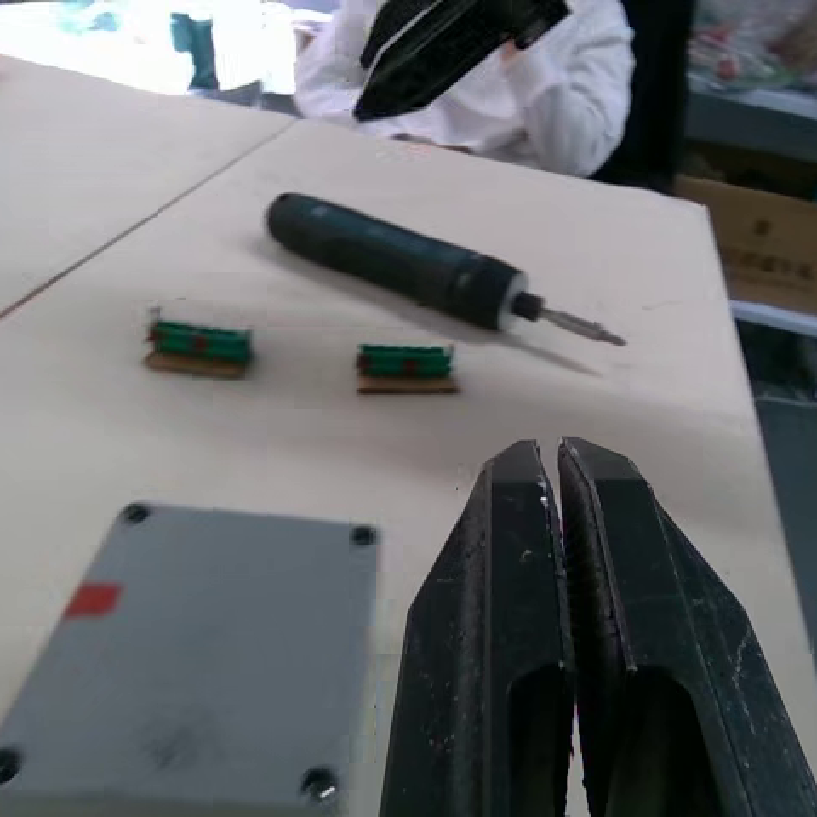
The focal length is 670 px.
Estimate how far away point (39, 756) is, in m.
0.133
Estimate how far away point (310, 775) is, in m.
0.140
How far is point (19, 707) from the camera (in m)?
0.140
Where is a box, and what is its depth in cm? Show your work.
Position in the image: (196, 656)
Edges: (38, 657), (369, 682)
Span in pixels = sqrt((369 - 38)^2 + (682 - 657)^2) = 332 px
True span ≈ 7.4 cm
Depth = focal length * true span / span in pixels = 670 * 7.4 / 332 = 14.9 cm
